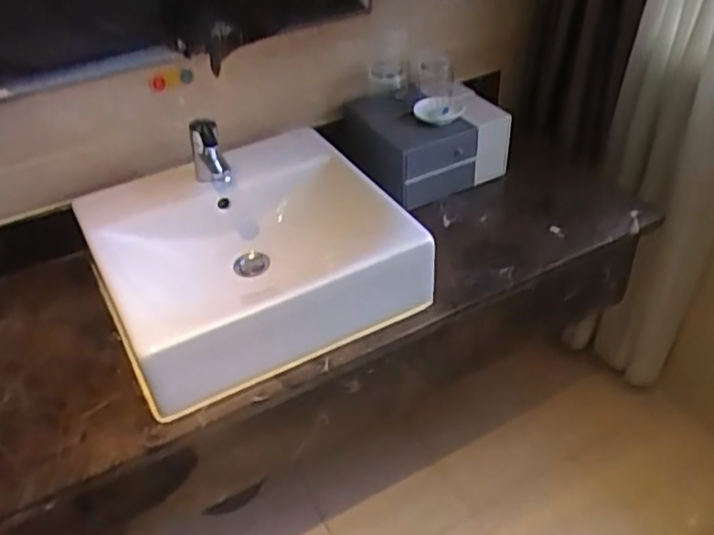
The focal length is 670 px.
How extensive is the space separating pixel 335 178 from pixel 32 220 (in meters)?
0.53

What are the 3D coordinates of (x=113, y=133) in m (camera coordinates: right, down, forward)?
(-0.419, -0.231, 1.149)

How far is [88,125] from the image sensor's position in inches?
43.88

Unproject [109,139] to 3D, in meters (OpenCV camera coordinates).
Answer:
(-0.426, -0.221, 1.148)

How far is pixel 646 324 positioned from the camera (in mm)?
1617

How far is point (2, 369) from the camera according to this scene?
1.01m

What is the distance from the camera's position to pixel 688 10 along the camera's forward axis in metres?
1.17

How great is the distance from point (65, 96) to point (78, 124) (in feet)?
0.16

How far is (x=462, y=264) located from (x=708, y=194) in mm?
624

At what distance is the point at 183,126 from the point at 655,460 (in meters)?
1.28

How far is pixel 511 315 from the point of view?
1.09 meters

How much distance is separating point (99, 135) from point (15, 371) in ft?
1.35

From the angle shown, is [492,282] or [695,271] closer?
[492,282]

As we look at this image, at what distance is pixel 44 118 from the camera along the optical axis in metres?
1.09

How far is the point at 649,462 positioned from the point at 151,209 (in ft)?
4.07

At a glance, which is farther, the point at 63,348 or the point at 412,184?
the point at 412,184

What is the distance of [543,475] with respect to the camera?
5.046 feet

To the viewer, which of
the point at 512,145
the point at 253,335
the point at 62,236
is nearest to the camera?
the point at 253,335

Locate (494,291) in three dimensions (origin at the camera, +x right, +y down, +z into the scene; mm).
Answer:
(220, 39, 1069)

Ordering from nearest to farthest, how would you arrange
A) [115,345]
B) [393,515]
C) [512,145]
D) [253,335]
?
[253,335] < [115,345] < [512,145] < [393,515]

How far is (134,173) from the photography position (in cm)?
120.7

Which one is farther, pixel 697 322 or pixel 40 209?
pixel 697 322

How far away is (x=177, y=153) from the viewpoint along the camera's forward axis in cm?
122.8
